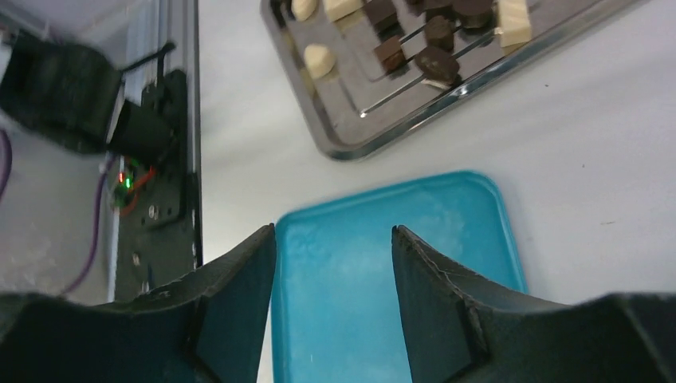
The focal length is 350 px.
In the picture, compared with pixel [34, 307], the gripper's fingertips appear higher.
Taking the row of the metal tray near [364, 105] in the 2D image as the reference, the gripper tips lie below it.
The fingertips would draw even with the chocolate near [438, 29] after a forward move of 8 inches.
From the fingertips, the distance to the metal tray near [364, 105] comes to 7 inches.
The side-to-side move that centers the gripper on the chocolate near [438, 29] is 3 inches right.
